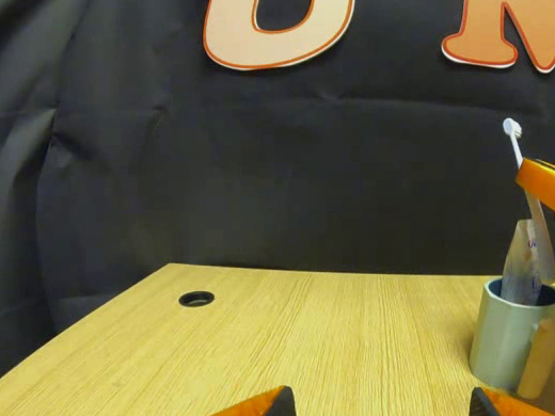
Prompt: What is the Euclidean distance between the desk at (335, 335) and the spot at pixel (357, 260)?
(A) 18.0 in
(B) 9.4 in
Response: (B) 9.4 in

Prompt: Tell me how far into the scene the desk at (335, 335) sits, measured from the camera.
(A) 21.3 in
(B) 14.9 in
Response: (B) 14.9 in

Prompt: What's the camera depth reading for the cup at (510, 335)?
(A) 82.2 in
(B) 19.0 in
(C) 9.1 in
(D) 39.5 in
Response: (C) 9.1 in

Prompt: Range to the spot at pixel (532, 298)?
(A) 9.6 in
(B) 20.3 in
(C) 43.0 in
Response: (A) 9.6 in

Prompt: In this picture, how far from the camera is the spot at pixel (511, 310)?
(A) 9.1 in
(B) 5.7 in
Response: (A) 9.1 in

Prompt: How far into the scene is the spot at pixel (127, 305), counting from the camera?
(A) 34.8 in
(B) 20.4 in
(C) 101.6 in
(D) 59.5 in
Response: (B) 20.4 in

